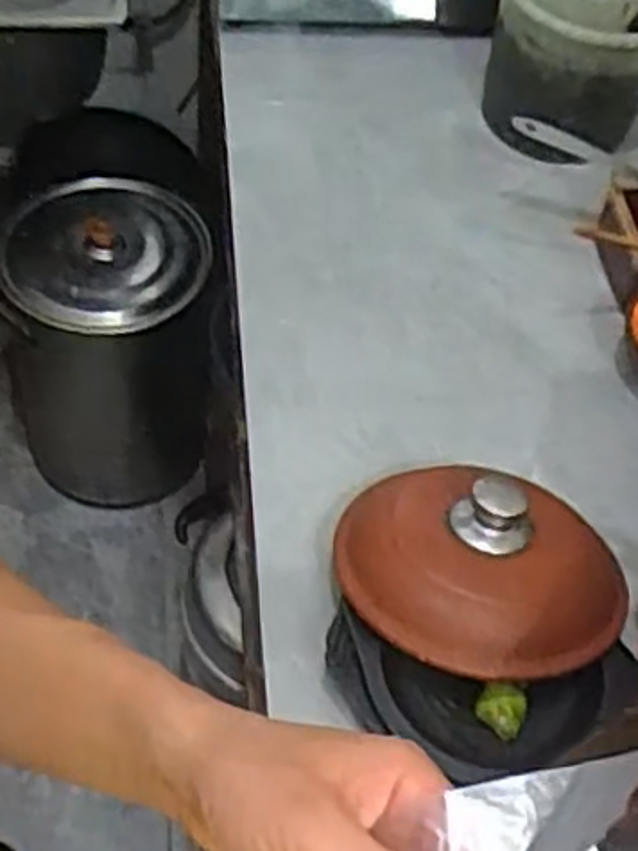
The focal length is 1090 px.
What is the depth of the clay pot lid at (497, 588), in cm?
77.5
